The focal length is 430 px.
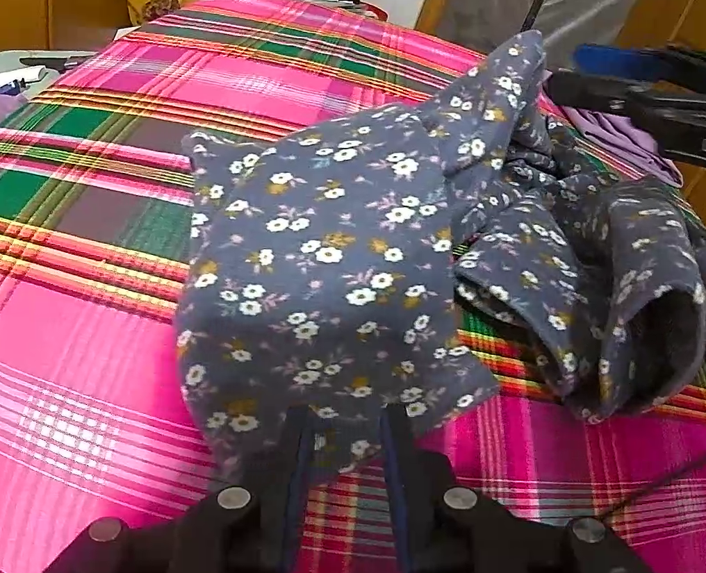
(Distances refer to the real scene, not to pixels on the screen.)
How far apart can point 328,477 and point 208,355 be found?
56 millimetres

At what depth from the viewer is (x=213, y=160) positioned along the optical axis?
0.567 feet

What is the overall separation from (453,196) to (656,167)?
542 millimetres

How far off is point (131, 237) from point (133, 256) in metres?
0.01

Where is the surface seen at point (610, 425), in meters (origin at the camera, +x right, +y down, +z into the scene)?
(0.132, 0.070, 0.181)

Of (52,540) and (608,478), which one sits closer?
(52,540)

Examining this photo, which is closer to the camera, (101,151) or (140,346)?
(140,346)

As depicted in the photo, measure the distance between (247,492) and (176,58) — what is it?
1.178ft

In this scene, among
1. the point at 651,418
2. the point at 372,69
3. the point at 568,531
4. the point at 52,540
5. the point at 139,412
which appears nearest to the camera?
the point at 568,531

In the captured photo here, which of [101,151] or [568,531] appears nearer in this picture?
[568,531]

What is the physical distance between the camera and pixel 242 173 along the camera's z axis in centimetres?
17.1

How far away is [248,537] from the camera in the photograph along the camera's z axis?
0.07 metres

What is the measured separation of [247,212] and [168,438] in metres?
0.09

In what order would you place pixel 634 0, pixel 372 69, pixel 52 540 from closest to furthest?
pixel 52 540 < pixel 372 69 < pixel 634 0

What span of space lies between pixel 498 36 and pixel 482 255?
169.2cm

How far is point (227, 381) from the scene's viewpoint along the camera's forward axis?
132mm

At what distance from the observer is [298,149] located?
6.84 inches

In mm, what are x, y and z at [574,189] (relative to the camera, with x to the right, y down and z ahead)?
(139, -62, 237)

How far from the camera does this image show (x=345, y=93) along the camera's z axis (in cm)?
33.1

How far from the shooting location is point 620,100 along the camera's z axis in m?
0.15

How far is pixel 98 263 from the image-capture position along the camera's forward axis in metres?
0.16

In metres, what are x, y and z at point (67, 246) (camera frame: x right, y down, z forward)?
(-0.130, -0.020, 0.163)

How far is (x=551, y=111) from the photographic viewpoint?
0.50 meters
